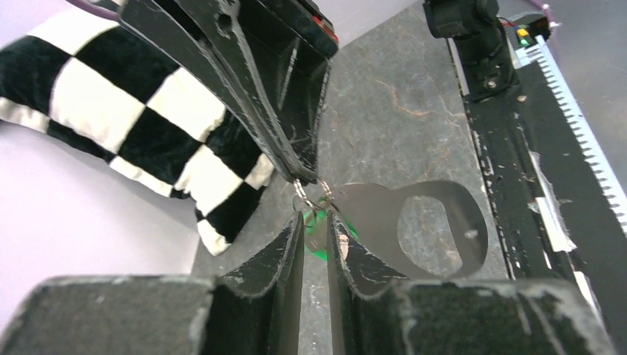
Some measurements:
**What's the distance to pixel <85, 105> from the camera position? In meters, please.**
0.635

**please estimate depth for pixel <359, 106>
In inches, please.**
27.3

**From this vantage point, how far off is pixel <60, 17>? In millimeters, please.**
648

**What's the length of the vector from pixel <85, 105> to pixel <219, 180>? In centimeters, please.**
30.2

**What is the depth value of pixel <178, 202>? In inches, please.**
34.5

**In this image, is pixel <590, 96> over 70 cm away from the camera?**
no

